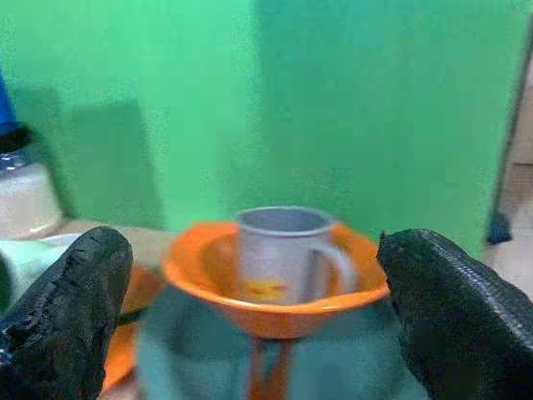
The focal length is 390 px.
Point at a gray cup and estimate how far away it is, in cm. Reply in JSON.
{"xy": [286, 251], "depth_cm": 27.0}
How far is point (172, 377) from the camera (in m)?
0.271
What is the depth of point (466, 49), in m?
0.290
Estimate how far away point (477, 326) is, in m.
0.066
